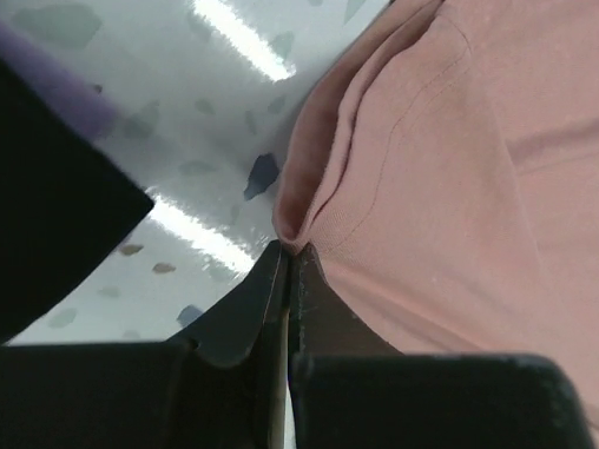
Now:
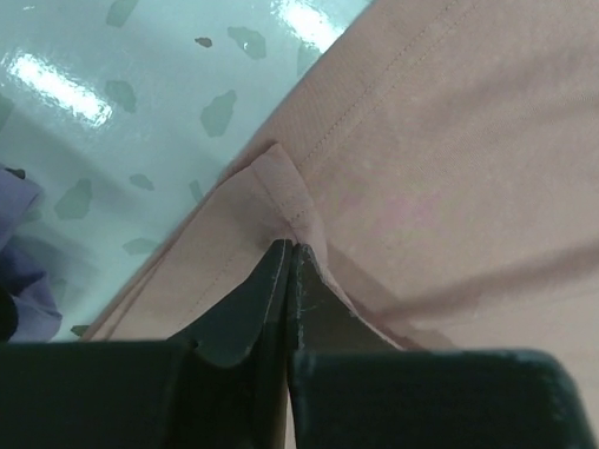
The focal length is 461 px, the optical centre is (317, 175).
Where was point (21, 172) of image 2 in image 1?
[99, 87]
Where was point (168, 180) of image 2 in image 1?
[229, 107]
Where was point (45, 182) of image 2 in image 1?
[120, 99]
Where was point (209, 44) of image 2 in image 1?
out of view
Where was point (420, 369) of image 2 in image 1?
on the gripper
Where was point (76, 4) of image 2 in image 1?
out of view
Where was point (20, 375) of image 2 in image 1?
on the gripper
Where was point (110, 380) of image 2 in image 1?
on the gripper
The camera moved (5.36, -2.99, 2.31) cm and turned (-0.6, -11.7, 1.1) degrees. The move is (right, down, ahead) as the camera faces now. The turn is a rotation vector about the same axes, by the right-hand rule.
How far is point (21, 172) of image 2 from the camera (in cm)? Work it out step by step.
Same point in image 1: (99, 87)
Lens distortion: small
Without the rotation = (99, 87) rotated by (0.6, 11.7, -1.1) degrees = (204, 91)
Shift in x = 204 - 21 = 183 px
Pixels from centre = 204 - 317 = -113 px
Depth = (focal length * move right - pixels from centre * move ahead) / shift = (461 * 5.36 - (-113) * 2.31) / 183 = (2470.96 - (-261.03)) / 183 = 2731.99 / 183 = 14.9 cm
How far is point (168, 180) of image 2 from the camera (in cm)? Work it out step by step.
Same point in image 1: (229, 107)
Lens distortion: small
Without the rotation = (229, 107) rotated by (0.6, 11.7, -1.1) degrees = (323, 104)
Shift in x = 323 - 168 = 155 px
Pixels from centre = 323 - 317 = 6 px
Depth = (focal length * move right - pixels from centre * move ahead) / shift = (461 * 5.36 - 6 * 2.31) / 155 = (2470.96 - 13.86) / 155 = 2457.1 / 155 = 15.9 cm
